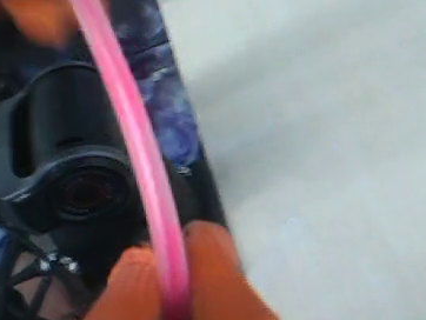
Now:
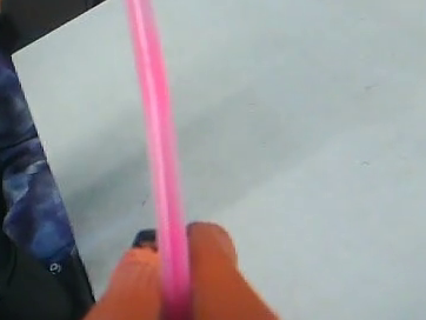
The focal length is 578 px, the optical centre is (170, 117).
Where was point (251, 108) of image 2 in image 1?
[404, 20]
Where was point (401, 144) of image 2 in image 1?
out of view
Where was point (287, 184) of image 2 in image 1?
out of view
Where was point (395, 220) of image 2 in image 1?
out of view
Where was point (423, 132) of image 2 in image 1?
out of view
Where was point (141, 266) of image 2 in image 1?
on the gripper
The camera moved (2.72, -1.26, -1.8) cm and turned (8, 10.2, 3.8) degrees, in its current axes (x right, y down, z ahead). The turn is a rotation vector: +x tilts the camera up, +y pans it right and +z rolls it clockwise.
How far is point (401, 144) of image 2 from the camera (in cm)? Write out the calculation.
Same point in image 1: out of view, so can't triangulate
Depth by eye: about 46.1 cm
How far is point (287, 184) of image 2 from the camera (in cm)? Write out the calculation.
Same point in image 1: out of view, so can't triangulate
Depth by eye: about 47.6 cm
